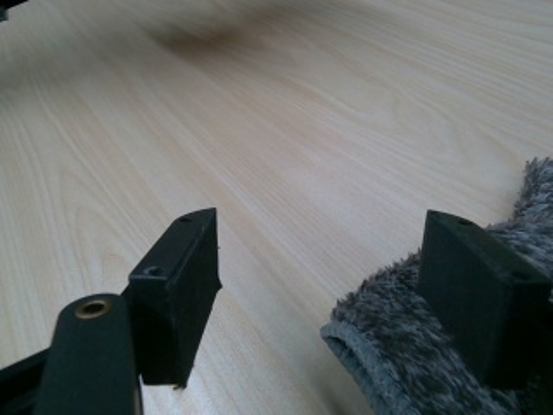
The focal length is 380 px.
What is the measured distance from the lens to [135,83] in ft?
0.949

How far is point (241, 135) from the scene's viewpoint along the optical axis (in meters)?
0.227

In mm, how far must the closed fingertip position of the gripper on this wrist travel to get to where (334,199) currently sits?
73

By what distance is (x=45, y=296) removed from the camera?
7.00 inches

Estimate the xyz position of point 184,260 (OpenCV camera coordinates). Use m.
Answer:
(-0.018, 0.010, 0.074)

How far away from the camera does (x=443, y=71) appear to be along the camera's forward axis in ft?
0.756

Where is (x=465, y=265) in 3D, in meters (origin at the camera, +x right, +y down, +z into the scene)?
(0.040, 0.012, 0.079)

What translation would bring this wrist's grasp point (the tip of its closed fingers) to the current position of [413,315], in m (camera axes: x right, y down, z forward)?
(0.032, 0.027, 0.004)

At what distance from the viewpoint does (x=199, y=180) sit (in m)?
0.209

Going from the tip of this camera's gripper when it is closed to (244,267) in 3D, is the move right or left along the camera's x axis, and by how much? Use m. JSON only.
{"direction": "left", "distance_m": 0.025}

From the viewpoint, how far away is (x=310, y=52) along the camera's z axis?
27.2cm

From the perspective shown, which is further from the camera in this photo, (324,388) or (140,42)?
(140,42)

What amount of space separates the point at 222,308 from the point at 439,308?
8.9 centimetres

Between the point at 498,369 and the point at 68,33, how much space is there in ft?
1.465

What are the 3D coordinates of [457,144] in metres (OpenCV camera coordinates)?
(0.093, -0.032, 0.191)

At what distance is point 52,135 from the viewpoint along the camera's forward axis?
0.264m

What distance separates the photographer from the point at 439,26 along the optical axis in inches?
10.38

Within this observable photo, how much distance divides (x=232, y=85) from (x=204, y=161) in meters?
0.075

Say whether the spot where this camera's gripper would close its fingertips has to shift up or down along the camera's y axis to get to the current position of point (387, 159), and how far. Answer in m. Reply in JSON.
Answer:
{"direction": "up", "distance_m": 0.031}

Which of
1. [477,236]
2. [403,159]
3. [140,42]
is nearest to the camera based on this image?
[477,236]

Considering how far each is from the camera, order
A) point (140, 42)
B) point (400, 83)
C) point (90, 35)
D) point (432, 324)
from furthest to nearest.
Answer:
point (90, 35), point (140, 42), point (400, 83), point (432, 324)

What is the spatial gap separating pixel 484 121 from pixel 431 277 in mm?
142

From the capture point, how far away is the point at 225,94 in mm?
257

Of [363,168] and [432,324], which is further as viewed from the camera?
[363,168]

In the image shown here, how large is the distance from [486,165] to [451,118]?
3.7cm

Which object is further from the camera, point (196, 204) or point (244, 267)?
point (196, 204)

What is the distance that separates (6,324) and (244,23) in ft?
0.903
